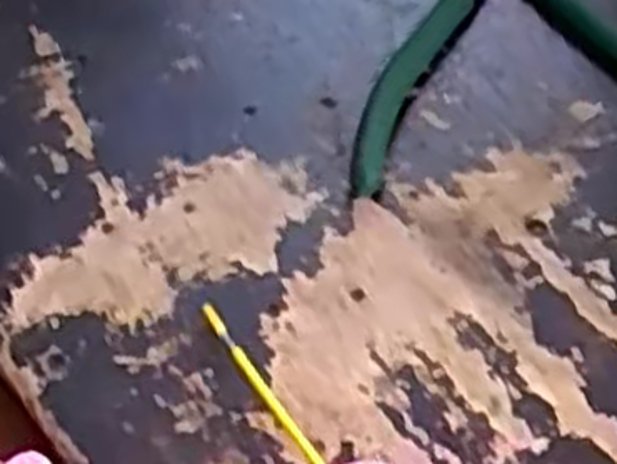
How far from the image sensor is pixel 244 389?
36.8cm

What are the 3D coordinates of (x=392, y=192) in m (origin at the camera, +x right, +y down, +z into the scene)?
(0.029, -0.014, 0.407)

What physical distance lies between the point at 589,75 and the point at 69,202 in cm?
19.5

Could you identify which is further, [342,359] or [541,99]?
[541,99]

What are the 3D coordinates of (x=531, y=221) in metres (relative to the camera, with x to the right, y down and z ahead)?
(0.076, -0.004, 0.397)

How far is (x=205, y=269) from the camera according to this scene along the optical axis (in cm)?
39.6

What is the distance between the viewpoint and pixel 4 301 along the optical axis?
395 mm

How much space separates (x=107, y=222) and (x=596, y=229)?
16.7 centimetres

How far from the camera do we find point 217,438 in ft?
1.190

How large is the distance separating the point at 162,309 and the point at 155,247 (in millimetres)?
25

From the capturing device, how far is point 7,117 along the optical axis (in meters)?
0.433

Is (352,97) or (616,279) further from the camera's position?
(352,97)

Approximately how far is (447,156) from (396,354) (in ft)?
0.270

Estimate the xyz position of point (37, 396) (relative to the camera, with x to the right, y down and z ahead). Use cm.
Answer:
(-8.3, 5.1, 37.4)

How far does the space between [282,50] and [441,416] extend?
16.2 cm

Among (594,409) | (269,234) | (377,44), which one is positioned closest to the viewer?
(594,409)

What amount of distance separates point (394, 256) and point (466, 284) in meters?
0.026

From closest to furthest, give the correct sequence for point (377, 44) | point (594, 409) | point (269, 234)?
1. point (594, 409)
2. point (269, 234)
3. point (377, 44)

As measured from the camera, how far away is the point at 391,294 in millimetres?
385

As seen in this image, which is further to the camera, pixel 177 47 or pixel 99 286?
pixel 177 47

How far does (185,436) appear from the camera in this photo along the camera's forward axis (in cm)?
36.4

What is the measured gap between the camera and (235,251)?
0.399 m

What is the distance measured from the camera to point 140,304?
39.0 cm
